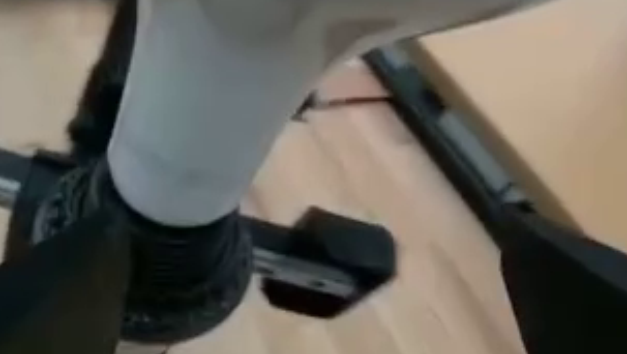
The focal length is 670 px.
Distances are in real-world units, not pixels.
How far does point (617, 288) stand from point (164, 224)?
0.10m

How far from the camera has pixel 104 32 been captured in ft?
1.75

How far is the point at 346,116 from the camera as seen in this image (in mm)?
577

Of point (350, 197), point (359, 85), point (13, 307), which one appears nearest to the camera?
point (13, 307)

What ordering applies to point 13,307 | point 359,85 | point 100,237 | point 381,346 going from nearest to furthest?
point 13,307, point 100,237, point 381,346, point 359,85

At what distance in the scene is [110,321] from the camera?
3.74 inches

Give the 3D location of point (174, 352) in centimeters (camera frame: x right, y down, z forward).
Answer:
(-7.7, 9.6, 37.0)

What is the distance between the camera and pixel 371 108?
0.60 metres

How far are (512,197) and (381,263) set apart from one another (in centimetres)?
36.6

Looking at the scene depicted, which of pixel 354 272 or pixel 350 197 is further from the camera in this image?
pixel 350 197

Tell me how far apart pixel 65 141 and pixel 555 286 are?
0.40m

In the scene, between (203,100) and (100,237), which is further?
(203,100)

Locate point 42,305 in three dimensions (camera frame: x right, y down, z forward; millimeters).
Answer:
(-29, 14, 70)

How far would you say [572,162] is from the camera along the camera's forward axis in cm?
63.7

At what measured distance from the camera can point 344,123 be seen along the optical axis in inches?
22.41

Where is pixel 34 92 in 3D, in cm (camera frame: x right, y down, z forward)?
(-20.0, -6.0, 45.8)

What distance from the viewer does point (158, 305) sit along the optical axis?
0.15 metres

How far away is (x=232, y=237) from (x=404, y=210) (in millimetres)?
370

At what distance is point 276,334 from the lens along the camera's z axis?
1.326ft

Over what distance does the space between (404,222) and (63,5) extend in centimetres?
33.2

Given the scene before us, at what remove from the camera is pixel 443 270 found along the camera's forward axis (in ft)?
1.62

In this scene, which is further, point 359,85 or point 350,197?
point 359,85
